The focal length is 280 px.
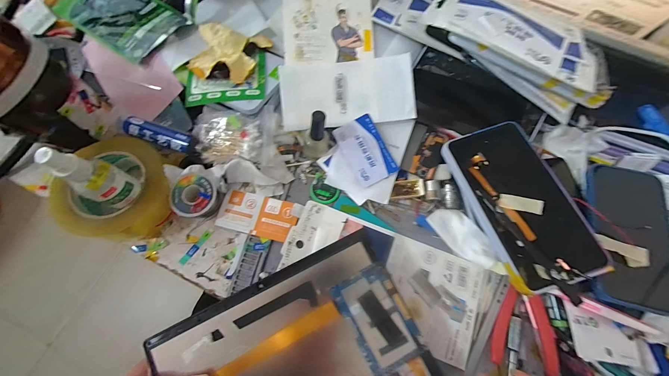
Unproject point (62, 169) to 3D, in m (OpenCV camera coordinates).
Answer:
(-0.237, -0.016, 0.245)

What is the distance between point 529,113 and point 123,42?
0.551 m

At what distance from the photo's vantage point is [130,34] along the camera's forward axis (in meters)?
0.378

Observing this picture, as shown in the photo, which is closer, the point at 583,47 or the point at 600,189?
the point at 583,47

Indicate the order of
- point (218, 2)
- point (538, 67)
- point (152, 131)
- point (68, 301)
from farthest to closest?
1. point (68, 301)
2. point (218, 2)
3. point (152, 131)
4. point (538, 67)

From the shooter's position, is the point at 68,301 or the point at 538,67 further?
the point at 68,301

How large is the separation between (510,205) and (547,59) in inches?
6.58

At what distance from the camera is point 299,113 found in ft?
1.194

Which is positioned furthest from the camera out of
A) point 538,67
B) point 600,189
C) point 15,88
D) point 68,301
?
point 68,301

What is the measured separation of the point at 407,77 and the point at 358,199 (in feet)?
0.558

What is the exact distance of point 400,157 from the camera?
365mm

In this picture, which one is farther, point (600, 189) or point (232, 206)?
point (600, 189)

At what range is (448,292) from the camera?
32.7 cm

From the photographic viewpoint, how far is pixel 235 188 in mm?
369

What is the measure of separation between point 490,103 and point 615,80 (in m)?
0.187

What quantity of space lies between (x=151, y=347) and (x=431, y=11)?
476 mm

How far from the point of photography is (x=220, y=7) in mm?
393

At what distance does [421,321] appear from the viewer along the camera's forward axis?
31.5 cm

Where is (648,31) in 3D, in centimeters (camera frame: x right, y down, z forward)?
(37.1, -18.5, 33.3)

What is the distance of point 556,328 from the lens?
0.320m

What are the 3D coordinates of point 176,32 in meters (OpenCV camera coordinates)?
(-0.210, -0.207, 0.374)

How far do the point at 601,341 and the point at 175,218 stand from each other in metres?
0.505

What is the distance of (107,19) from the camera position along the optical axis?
40.7 cm
